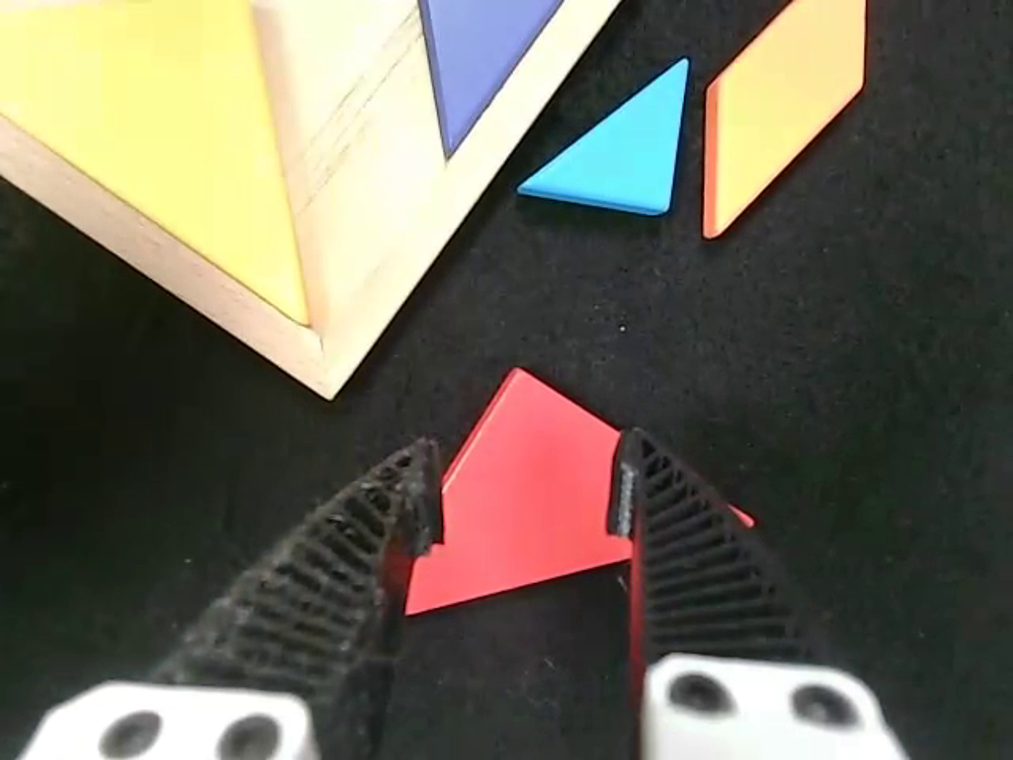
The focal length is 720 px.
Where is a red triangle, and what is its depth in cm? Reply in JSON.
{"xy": [529, 505], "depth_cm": 16.5}
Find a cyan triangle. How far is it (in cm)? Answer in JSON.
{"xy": [626, 151], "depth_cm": 16.0}
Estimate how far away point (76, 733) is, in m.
0.071
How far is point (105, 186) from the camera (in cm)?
15.4
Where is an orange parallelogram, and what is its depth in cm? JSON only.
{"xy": [789, 105], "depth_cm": 16.4}
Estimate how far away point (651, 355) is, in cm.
17.2
